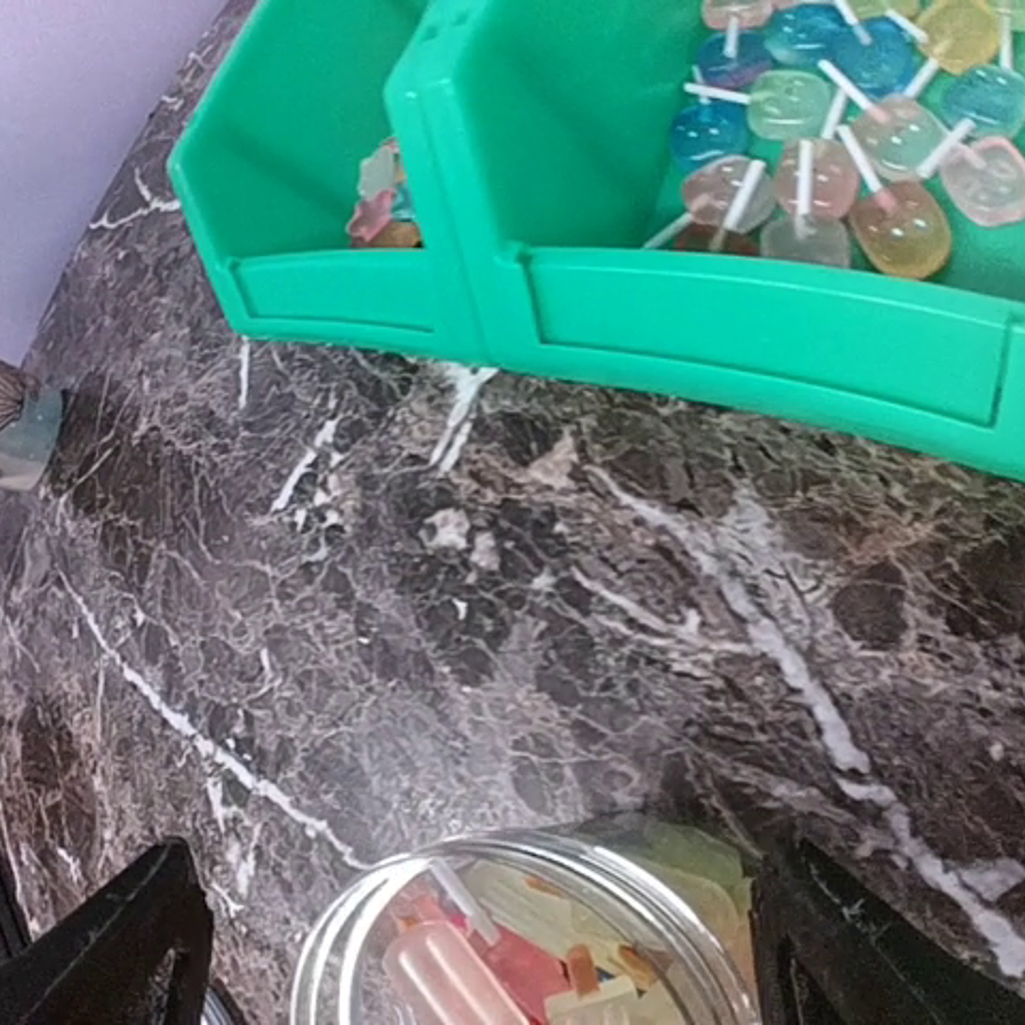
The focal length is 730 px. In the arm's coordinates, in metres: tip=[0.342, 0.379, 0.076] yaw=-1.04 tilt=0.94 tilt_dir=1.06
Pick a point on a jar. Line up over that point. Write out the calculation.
Jar: pixel (637, 895)
Going straight down, the gripper lands at: (531, 871)
Offset right in the image ~ 0.018 m
Offset up in the image ~ -0.003 m
Image right, in the arm's axes = (cos(yaw), sin(yaw)) = (cos(-1.04), sin(-1.04)) = (0.506, -0.862)
Image up, in the arm's axes = (-sin(yaw), cos(yaw)) = (0.862, 0.506)
Move = offset right * image right + offset up * image up = 0.018 * (0.506, -0.862) + (-0.003) * (0.862, 0.506) = (0.007, -0.017) m
Target = tip + move = (0.342, 0.379) + (0.007, -0.017) = (0.349, 0.362) m
Length of the move = sqrt(0.007**2 + (-0.017)**2) = 0.018 m
Lined up before the move (within 0.02 m)? 0.018 < 0.02, so yes
